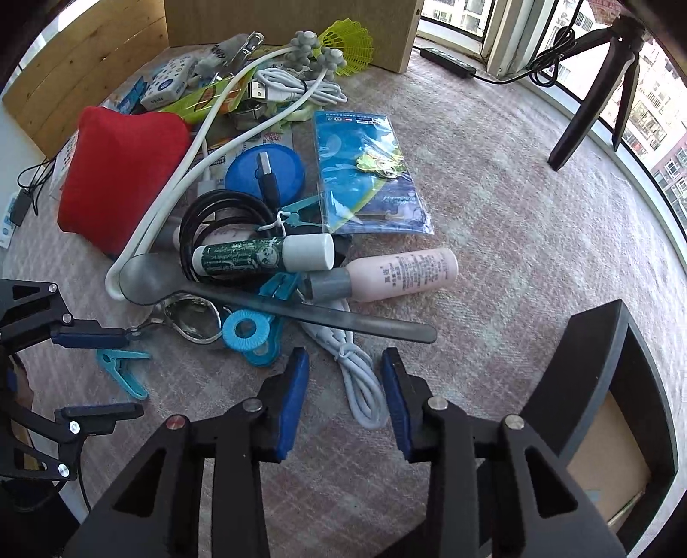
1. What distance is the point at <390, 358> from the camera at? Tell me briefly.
It's 11.0 centimeters away.
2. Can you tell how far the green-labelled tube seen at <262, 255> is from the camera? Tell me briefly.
10.6 centimeters or so.
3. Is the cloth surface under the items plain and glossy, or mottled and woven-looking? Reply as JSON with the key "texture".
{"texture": "mottled and woven-looking"}
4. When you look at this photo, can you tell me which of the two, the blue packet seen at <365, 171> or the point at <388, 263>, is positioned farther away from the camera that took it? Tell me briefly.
The blue packet seen at <365, 171> sits farther back.
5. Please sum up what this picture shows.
Black gripper jaws reach toward a jumbled pile of small household items, including cables, bottles and clips, on a greyish cloth surface near a window.
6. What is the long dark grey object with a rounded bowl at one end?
It is a spoon.
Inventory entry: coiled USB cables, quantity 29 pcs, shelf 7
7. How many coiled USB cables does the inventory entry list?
29 pcs
